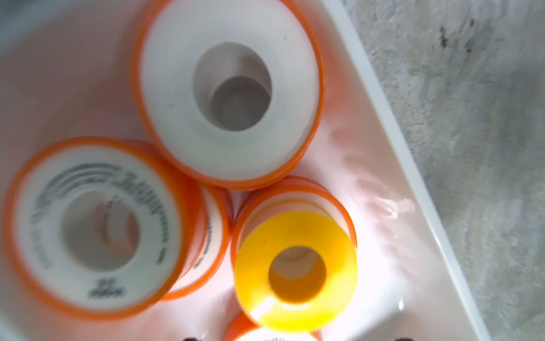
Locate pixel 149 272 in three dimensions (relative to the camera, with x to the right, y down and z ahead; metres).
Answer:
(-0.051, 0.040, 0.116)

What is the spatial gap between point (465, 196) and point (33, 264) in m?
0.233

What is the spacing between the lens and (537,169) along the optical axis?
0.170 meters

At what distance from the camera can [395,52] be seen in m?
0.164

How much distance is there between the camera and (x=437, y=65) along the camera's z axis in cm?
16.4

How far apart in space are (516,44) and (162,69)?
0.205 m

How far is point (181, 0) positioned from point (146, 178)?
63 millimetres

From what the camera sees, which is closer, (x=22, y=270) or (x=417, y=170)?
(x=22, y=270)

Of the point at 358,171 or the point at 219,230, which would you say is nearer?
the point at 219,230

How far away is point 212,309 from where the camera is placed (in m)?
0.177

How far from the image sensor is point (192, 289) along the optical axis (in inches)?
5.38

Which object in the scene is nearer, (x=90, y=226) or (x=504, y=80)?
(x=90, y=226)

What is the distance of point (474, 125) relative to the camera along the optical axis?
167 mm

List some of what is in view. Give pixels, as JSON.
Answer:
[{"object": "storage box", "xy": [386, 117]}]

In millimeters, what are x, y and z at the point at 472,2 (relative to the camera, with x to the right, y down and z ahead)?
(122, -95, 161)

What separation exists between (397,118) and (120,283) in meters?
0.169

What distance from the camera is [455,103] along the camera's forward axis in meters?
0.166

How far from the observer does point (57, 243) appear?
0.112 m
